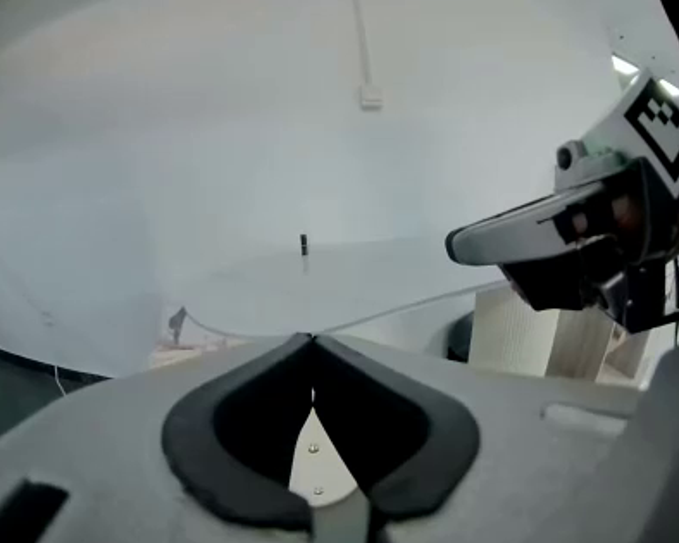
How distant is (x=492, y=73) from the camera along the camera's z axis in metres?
0.935

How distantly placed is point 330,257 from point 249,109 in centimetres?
65.5

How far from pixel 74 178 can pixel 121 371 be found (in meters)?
0.989

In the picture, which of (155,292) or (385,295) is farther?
(155,292)

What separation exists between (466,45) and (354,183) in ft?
2.914

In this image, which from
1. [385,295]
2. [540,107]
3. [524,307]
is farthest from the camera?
[540,107]

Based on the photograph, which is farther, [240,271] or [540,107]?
[540,107]

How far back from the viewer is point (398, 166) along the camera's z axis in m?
0.993

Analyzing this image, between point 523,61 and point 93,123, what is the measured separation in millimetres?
2141

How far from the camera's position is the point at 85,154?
749mm

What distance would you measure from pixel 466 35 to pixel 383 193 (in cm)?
90.7

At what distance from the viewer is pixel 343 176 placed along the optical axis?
3.180 ft

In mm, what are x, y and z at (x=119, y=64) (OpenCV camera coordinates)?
(-954, -851, 653)

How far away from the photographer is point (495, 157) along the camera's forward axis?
1057 mm

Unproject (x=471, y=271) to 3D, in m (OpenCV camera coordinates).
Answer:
(0.337, 0.009, 0.648)

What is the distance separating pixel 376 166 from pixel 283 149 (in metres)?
0.379

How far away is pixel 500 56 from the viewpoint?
0.915 metres

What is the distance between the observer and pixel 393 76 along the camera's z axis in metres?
0.879

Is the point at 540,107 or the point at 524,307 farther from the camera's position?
the point at 540,107

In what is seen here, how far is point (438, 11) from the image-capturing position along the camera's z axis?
0.806m

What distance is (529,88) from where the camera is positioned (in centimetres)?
98.8

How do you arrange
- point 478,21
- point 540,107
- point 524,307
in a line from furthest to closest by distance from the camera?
point 540,107 → point 478,21 → point 524,307

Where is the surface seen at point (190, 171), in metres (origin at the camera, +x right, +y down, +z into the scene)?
(-0.587, -0.376, 0.865)
